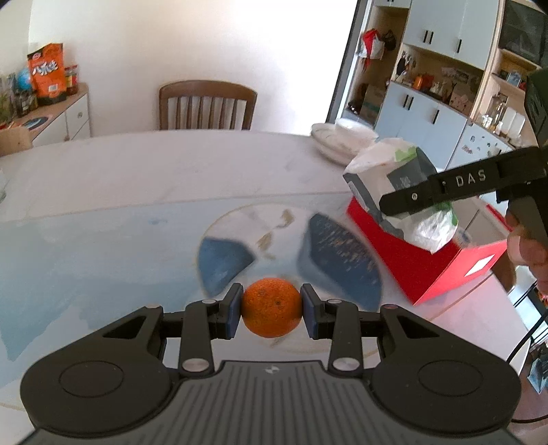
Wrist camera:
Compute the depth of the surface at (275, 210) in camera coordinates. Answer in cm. Around 40.4 centimeters.
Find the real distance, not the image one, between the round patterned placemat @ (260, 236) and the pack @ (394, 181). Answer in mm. 203 millimeters
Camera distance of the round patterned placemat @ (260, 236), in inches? Around 13.9 inches.
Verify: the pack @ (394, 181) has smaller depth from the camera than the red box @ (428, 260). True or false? True.
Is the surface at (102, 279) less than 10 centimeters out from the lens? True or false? False.
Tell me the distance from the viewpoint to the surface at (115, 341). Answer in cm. 6.2 centimeters from the camera.
